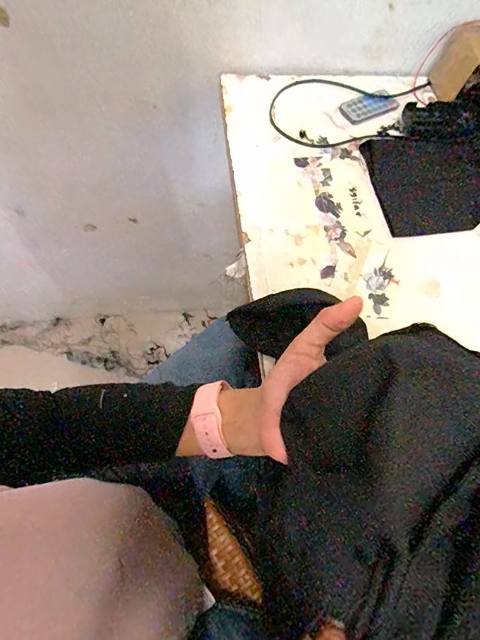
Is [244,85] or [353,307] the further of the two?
[244,85]

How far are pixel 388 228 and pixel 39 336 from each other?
3.447 feet

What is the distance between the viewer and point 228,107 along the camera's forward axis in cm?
49.8

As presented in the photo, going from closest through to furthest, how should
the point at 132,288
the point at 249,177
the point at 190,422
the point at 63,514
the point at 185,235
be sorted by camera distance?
the point at 63,514
the point at 190,422
the point at 249,177
the point at 185,235
the point at 132,288

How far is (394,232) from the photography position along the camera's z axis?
449 mm

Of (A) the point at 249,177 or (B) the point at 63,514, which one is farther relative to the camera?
(A) the point at 249,177

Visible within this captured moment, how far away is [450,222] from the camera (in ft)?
1.503

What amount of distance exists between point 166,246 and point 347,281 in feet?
2.123

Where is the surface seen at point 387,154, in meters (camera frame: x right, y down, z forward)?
(0.192, -0.214, 0.488)

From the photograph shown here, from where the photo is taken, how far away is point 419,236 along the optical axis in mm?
450

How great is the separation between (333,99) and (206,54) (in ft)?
0.605

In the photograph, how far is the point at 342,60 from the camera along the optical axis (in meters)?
0.530

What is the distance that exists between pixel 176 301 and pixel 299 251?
2.425ft

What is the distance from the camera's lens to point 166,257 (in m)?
1.000

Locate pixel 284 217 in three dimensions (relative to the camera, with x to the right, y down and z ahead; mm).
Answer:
(53, -121, 446)

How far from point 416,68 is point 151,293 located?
0.803m

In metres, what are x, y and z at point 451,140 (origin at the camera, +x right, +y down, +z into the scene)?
(0.277, -0.235, 0.492)

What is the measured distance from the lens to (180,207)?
85.5 cm

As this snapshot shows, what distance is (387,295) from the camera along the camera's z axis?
1.368 feet

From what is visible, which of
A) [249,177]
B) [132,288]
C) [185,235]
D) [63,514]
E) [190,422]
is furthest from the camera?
[132,288]

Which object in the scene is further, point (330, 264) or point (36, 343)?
point (36, 343)

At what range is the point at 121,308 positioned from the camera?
1.116 m

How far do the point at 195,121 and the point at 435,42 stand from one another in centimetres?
36.6
